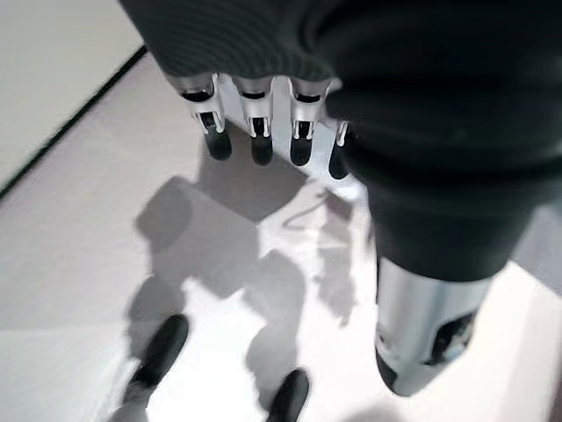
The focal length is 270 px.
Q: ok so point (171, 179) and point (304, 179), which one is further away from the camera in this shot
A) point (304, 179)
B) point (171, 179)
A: A) point (304, 179)
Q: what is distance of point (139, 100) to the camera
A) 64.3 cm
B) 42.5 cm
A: A) 64.3 cm
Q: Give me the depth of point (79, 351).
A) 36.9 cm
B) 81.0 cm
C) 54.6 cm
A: C) 54.6 cm
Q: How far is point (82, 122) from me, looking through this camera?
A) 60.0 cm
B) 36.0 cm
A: A) 60.0 cm
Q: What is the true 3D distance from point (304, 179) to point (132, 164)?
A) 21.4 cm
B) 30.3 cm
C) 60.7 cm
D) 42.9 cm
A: D) 42.9 cm
